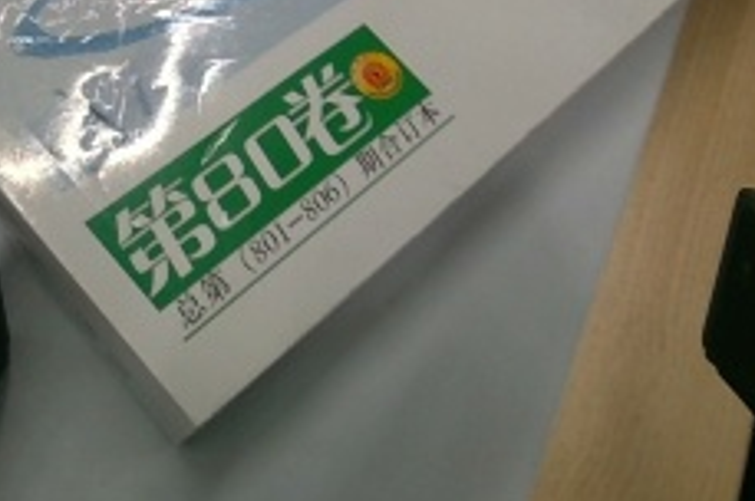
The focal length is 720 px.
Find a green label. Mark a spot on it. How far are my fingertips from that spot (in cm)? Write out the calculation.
Where the fingertips would meet: at (372, 236), depth ≈ 11.2 cm
Green label: at (179, 222), depth ≈ 10.4 cm
Forward = object depth − fingertip depth = 10.4 − 11.2 = -0.8 cm
Right of the fingertips ≈ -2.9 cm
Down from the fingertips ≈ -0.2 cm
Total distance = √(forward² + right² + down²) = √((-0.8)² + (-2.9)² + (-0.2)²) = 3.0 cm
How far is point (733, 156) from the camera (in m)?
0.157
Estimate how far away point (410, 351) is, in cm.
11.7
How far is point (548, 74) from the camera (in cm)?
12.8
